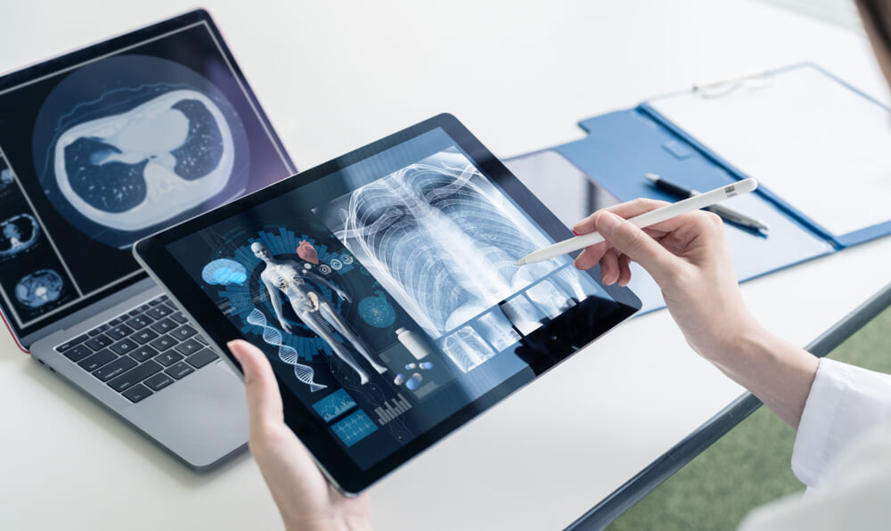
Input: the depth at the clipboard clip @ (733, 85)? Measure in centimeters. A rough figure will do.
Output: 104cm.
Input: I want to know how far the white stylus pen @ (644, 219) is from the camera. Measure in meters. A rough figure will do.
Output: 0.69m.
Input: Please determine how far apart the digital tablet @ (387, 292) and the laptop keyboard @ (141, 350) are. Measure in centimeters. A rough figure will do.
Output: 18cm.
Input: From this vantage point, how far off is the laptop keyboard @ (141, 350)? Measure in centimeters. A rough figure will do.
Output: 68cm.
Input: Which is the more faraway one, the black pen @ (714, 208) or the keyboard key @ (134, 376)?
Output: The black pen.
